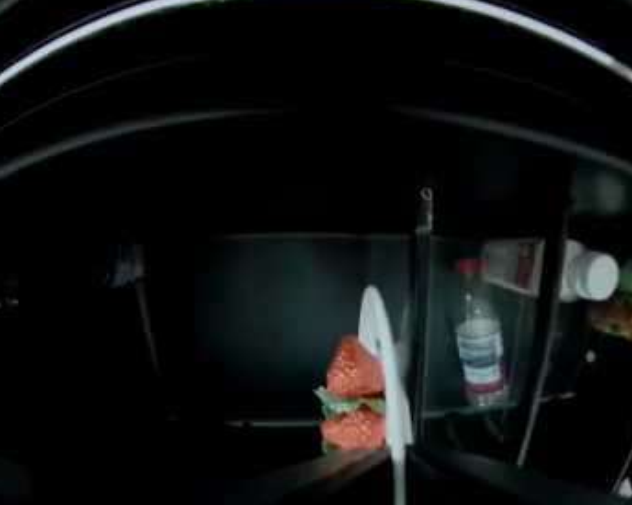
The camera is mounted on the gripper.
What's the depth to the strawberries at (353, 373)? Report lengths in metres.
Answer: 0.14 metres
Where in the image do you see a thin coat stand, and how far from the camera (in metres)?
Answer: Not in frame
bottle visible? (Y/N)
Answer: Y
